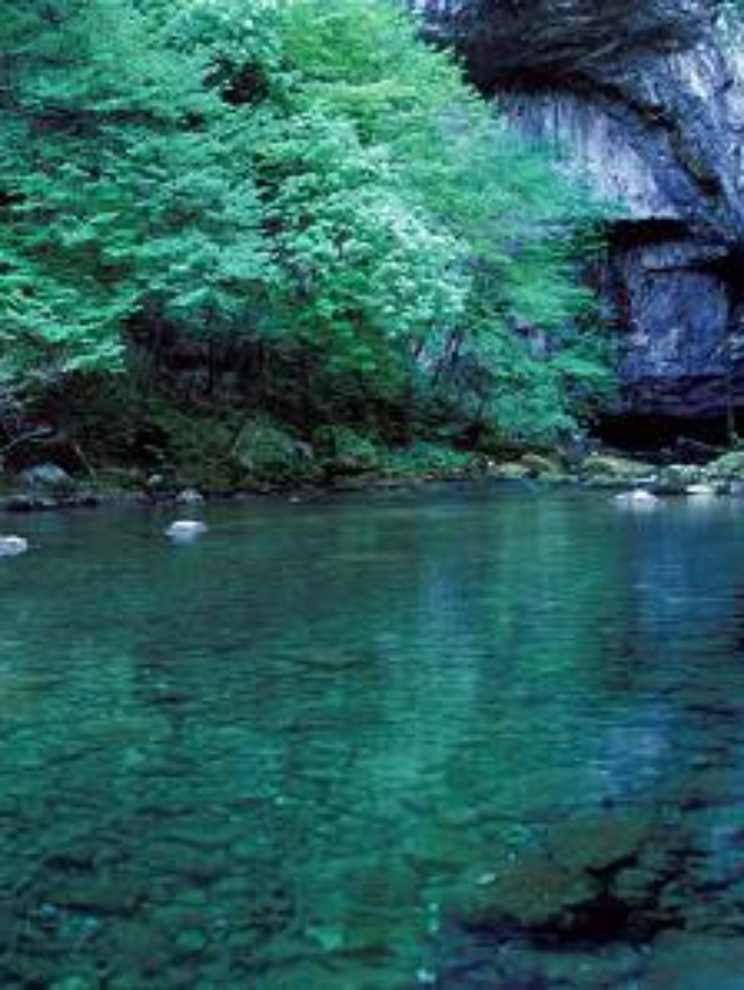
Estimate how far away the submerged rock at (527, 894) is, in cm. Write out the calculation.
Endpoints: (453, 910), (603, 891)
Actual size ≈ 30.0 cm
Size in pixels = sqrt((603 - 453)^2 + (910 - 891)^2) = 151 px
Focal length ≈ 1180 px
Distance = focal length * actual size / size in pixels = 1180 * 30.0 / 151 = 234.4 cm
